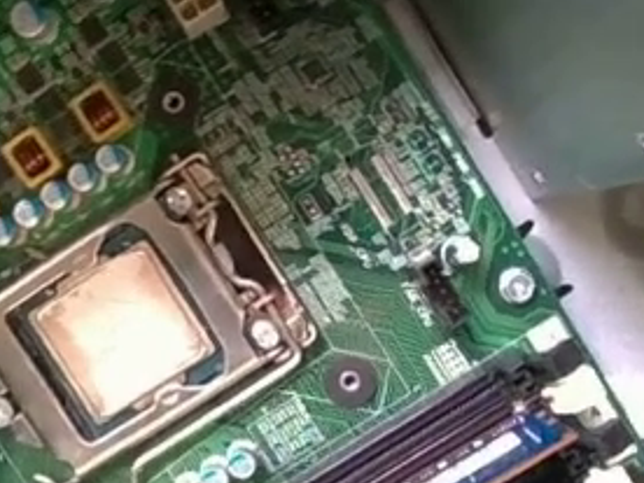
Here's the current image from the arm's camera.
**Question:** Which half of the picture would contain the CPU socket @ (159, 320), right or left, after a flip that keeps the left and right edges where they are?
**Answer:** left

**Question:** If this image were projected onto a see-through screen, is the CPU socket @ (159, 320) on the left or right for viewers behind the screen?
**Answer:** right

